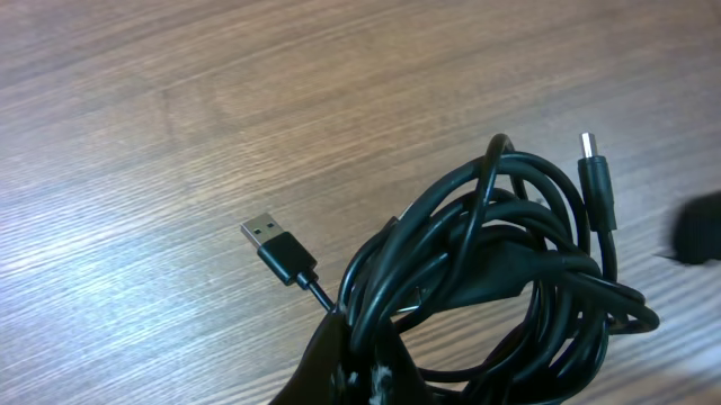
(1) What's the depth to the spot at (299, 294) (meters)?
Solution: It's 0.256 m away.
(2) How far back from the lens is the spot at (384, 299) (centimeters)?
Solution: 8.0 cm, roughly.
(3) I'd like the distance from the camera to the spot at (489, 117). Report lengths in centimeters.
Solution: About 29.2 cm from the camera.
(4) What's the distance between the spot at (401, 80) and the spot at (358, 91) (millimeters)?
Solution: Looks like 36 mm.
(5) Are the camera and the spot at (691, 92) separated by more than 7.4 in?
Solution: yes
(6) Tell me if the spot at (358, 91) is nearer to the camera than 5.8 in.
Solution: no
